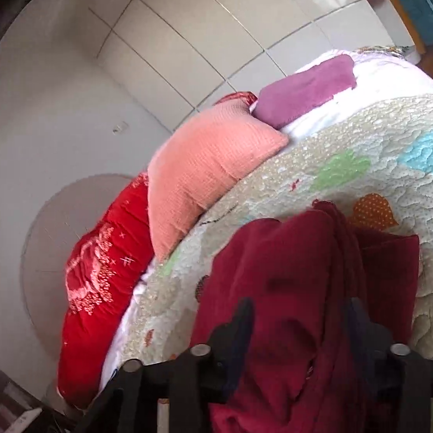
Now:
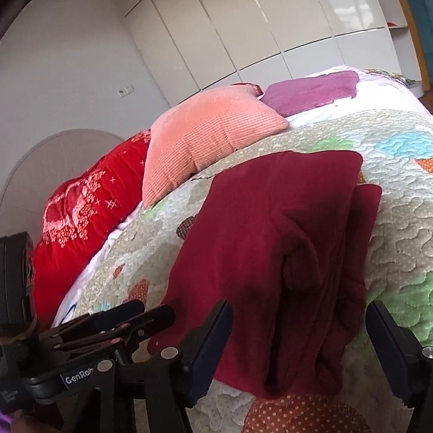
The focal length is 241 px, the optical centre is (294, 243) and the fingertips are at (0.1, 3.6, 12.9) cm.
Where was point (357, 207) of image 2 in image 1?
[392, 275]
